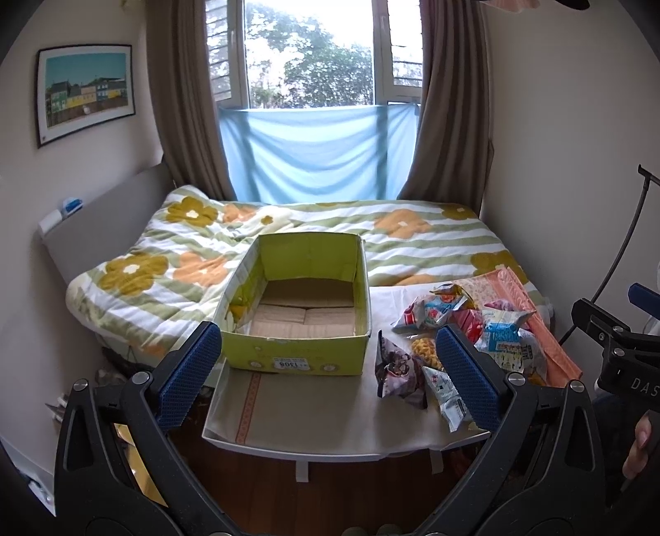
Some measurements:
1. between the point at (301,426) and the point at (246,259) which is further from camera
The point at (246,259)
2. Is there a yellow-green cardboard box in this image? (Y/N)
Y
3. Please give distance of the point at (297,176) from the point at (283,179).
0.092 meters
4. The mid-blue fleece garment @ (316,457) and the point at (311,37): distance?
I don't see a mid-blue fleece garment.
